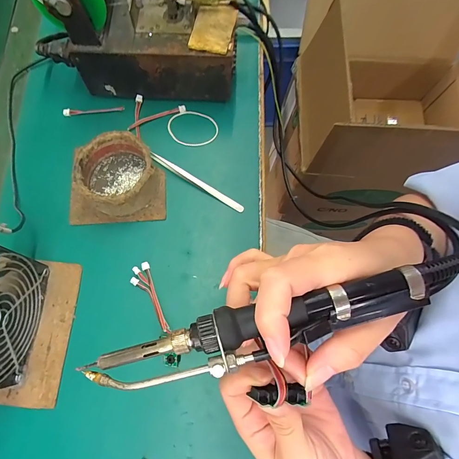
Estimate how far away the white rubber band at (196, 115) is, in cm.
37.7
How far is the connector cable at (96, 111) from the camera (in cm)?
38.6
